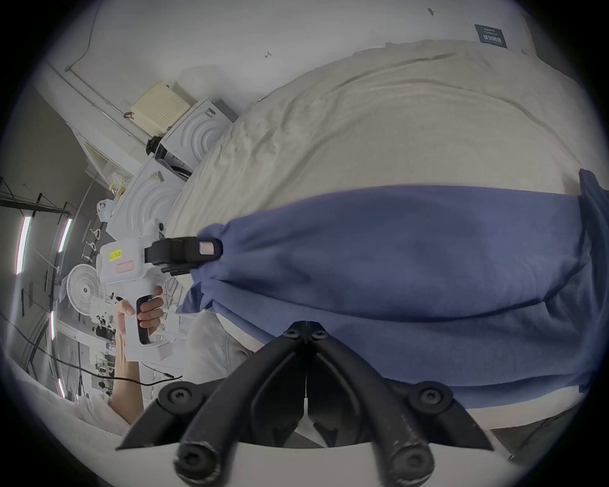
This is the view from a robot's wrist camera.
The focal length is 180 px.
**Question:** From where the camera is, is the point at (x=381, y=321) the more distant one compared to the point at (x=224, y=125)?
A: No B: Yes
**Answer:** A: No

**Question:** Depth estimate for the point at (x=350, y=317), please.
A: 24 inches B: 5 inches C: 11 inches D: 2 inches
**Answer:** B: 5 inches

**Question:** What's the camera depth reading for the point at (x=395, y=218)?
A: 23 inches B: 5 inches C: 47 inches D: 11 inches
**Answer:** B: 5 inches

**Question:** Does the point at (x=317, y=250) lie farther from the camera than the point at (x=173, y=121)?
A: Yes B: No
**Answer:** B: No

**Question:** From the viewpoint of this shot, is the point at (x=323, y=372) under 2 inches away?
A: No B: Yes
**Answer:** A: No

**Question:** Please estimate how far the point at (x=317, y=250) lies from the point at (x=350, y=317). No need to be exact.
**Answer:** 3 inches

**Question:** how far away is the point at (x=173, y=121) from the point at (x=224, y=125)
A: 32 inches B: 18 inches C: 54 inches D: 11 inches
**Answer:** B: 18 inches

